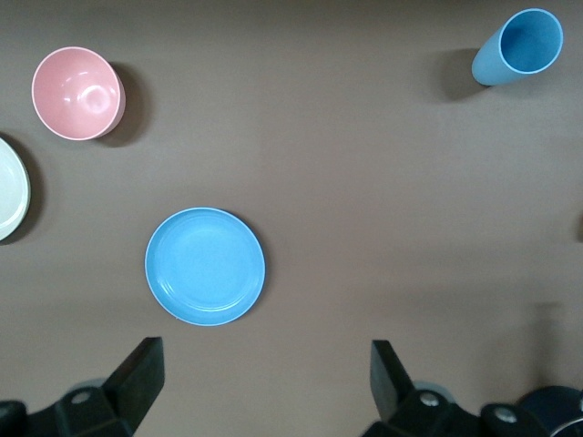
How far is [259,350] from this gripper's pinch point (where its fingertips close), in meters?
0.477

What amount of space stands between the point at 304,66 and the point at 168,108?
23.0 cm

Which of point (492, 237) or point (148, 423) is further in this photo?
point (148, 423)

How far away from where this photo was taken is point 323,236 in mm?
580

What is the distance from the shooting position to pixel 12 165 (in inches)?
22.44

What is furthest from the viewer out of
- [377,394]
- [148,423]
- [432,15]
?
[148,423]

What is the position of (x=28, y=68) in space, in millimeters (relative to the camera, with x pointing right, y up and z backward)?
(-433, 247, -571)

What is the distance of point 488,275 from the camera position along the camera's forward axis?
0.575 meters

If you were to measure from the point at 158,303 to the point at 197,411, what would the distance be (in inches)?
8.26

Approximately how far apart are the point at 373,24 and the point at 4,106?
0.614 metres

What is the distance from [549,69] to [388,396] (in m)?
0.622

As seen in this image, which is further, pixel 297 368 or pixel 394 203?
pixel 297 368

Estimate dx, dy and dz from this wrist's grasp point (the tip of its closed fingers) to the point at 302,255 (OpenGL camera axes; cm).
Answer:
(2.6, 0.1, -42.2)

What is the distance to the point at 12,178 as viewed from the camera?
0.576m

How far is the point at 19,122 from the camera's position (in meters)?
0.581

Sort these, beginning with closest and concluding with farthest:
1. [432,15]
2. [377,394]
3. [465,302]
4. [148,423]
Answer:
[377,394] < [432,15] < [465,302] < [148,423]

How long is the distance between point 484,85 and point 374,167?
208 millimetres

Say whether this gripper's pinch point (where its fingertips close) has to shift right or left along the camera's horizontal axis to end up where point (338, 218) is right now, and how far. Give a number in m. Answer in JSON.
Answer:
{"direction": "right", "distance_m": 0.083}

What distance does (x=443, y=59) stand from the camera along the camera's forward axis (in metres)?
0.540

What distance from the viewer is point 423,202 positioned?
56.6cm

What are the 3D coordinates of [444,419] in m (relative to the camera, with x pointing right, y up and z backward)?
(0.042, -0.055, -0.097)

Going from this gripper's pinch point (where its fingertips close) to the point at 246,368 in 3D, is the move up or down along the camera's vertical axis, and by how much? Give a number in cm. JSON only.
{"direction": "down", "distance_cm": 19.9}

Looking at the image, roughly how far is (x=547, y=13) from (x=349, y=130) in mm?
282

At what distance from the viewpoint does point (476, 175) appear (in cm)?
55.7

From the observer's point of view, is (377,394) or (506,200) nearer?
(377,394)

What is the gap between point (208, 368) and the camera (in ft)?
2.022

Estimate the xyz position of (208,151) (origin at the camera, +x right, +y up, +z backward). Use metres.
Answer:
(-0.139, 0.111, -0.573)
